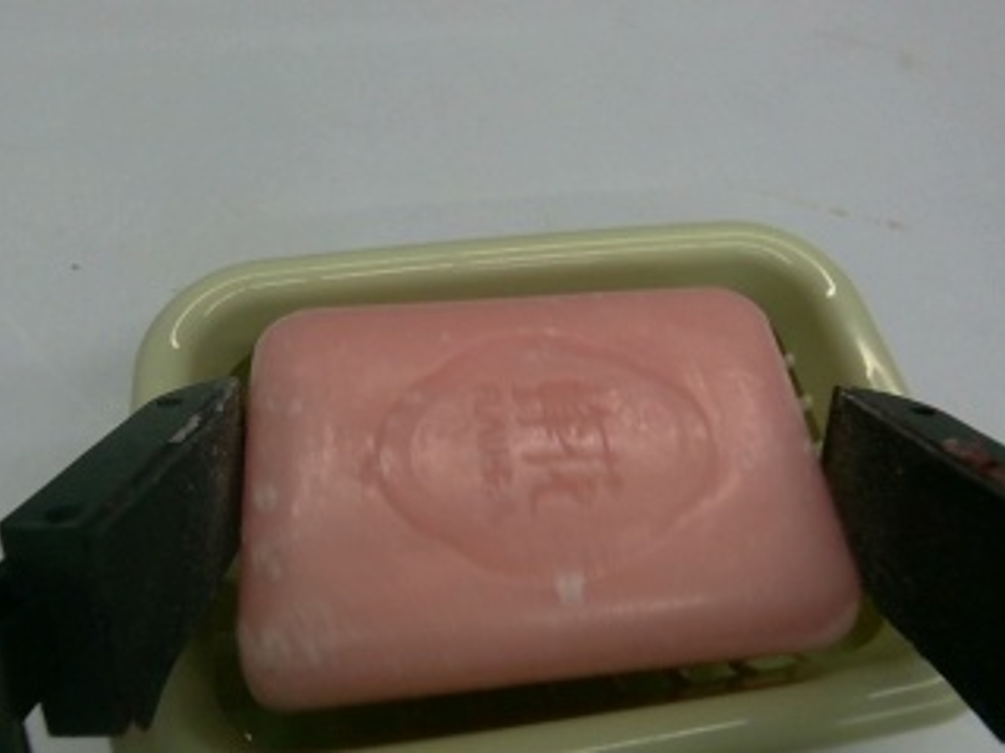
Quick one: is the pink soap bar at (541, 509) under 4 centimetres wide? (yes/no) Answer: no
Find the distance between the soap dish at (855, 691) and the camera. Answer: About 8.8 centimetres.
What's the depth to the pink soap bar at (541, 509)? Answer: About 8.6 centimetres.
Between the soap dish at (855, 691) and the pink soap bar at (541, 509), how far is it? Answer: About 4.8 centimetres, straight-line.
